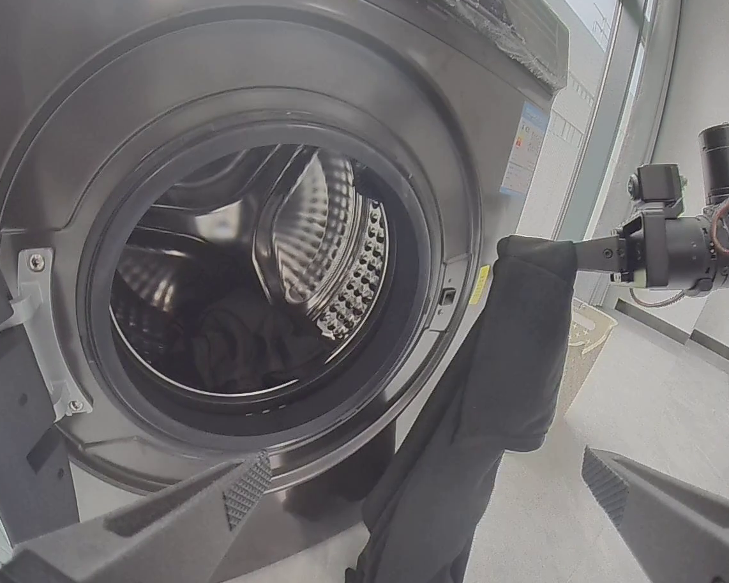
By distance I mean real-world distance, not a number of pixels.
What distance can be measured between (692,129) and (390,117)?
246.1 cm

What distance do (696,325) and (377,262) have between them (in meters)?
2.702

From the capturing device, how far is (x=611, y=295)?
1.939 meters

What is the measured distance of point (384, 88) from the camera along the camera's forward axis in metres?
0.237

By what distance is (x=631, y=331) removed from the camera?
5.571 feet

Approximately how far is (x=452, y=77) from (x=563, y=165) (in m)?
1.731

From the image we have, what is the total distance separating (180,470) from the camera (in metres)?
0.289

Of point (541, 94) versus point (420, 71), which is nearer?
point (420, 71)

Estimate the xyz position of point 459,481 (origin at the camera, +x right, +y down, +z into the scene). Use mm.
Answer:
(91, 193, 298)

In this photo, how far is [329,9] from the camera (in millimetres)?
183

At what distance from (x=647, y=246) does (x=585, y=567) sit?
0.694m

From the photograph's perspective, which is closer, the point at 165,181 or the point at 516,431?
the point at 165,181

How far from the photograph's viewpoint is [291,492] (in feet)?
1.266

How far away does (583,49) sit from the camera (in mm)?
1238

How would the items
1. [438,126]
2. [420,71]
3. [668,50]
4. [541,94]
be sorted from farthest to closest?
[668,50]
[541,94]
[438,126]
[420,71]

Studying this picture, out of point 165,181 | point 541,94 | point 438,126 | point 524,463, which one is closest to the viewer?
point 165,181

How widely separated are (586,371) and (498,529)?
1.656 ft

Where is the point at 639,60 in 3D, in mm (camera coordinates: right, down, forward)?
(1625, -1448, 1318)

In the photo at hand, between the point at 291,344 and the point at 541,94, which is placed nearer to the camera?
the point at 541,94

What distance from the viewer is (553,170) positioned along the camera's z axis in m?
1.517

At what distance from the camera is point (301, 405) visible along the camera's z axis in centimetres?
39.1

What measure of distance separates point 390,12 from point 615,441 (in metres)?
1.181

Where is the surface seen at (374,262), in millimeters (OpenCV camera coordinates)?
(12, -38, 434)
